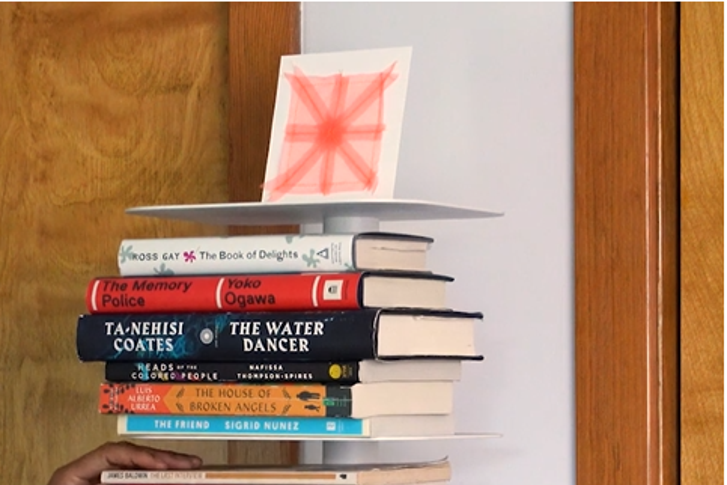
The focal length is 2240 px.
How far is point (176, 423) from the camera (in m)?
1.63
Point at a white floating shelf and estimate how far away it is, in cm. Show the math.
Pixel: (300, 439)
Edges: (122, 436), (501, 436)
Apparent size = 501 - 122 = 379 px
True size ≈ 27.4 cm
Depth = focal length * true size / apparent size = 2240 * 27.4 / 379 = 161.9 cm
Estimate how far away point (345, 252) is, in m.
1.57
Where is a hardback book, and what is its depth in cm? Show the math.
Pixel: (277, 335)
Edges: (76, 338), (473, 335)
Apparent size = sqrt((473 - 76)^2 + (338 - 335)^2) = 397 px
True size ≈ 28.3 cm
Depth = focal length * true size / apparent size = 2240 * 28.3 / 397 = 159.7 cm
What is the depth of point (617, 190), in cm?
170.4
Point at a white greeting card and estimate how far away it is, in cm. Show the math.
Pixel: (337, 125)
Edges: (292, 202), (381, 50)
Apparent size = sqrt((381 - 292)^2 + (202 - 50)^2) = 176 px
True size ≈ 12.7 cm
Depth = focal length * true size / apparent size = 2240 * 12.7 / 176 = 161.6 cm
